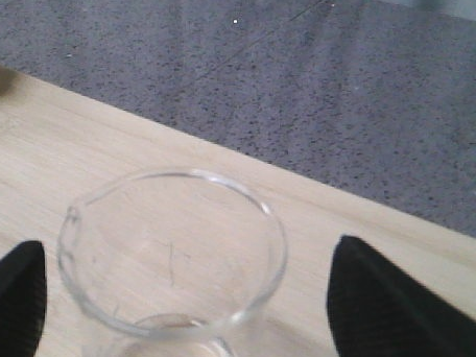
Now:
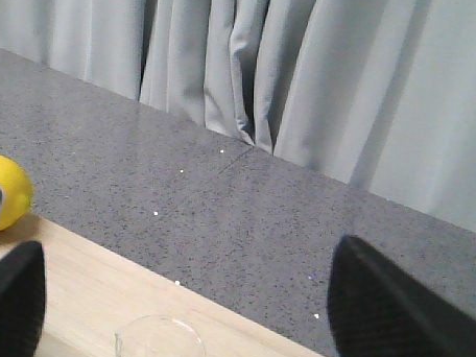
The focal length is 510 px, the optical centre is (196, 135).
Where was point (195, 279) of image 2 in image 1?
[261, 148]
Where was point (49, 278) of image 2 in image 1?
[15, 148]
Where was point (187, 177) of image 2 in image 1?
[243, 28]
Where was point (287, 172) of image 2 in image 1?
[389, 15]
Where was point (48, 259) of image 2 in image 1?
[19, 123]
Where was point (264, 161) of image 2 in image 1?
[354, 4]
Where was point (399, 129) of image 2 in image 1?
out of view
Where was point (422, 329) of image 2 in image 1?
on the gripper
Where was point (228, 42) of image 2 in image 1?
out of view
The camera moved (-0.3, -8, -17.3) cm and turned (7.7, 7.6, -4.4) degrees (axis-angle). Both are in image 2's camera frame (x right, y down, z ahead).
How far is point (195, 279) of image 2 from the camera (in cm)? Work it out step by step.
Same point in image 1: (261, 148)
Lens distortion: small
Without the rotation = (261, 148) rotated by (-7.7, -7.6, 4.4) degrees = (190, 219)
Shift in y = 219 − 279 = -60 px
Pixels from centre = 219 − 135 = 84 px
Depth = (focal length × move down − pixels from centre × move ahead) / shift = (510 × (-8) − 84 × (-17.3)) / (-60) = (-4080 − (-1453.2)) / (-60) = -2626.8 / (-60) = 43.8 cm
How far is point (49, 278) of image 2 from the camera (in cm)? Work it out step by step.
Same point in image 1: (15, 148)
Lens distortion: small
Without the rotation = (15, 148) rotated by (-7.7, -7.6, 4.4) degrees = (-71, 202)
Shift in x = -71 − 49 = -120 px
Pixels from centre = -71 − 196 = -267 px
Depth = (focal length × move right − pixels from centre × move ahead) / shift = (510 × (-0.3) − (-267) × (-17.3)) / (-120) = (-153 − 4619.1) / (-120) = -4772.1 / (-120) = 39.8 cm
